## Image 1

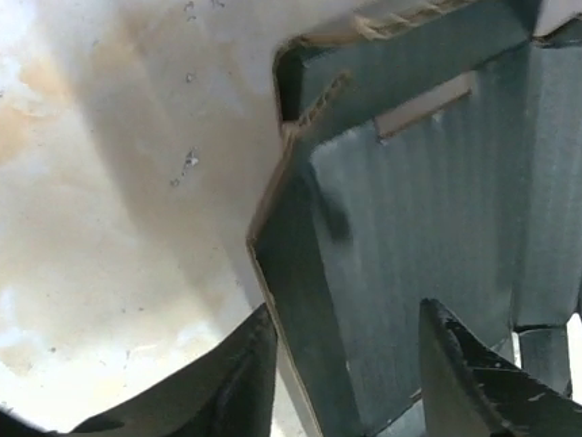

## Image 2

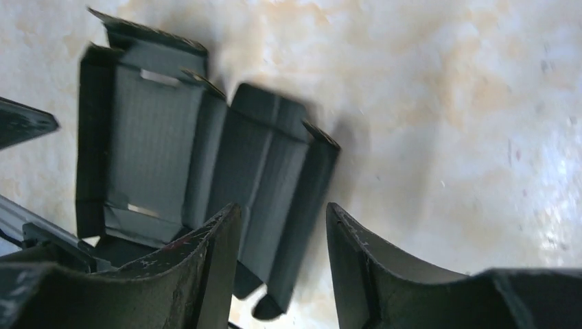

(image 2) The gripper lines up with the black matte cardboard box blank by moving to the left.
